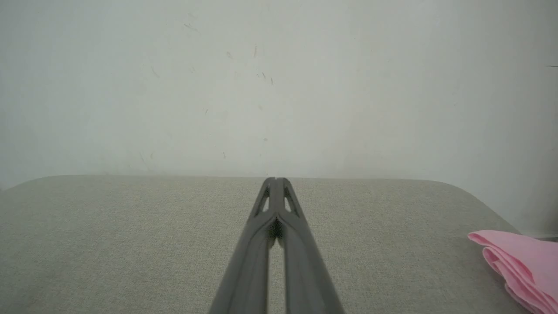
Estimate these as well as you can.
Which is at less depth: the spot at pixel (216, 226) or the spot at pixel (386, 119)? The spot at pixel (216, 226)
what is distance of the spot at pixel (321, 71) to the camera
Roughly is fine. Roughly 51cm
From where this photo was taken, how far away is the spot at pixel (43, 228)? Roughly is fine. Roughly 35cm
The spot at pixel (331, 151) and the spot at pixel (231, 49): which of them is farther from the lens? The spot at pixel (331, 151)
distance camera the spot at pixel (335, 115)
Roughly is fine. Roughly 55cm
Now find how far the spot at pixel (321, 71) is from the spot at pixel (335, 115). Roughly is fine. Roughly 11cm
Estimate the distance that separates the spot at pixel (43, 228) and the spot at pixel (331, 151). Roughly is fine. Roughly 62cm
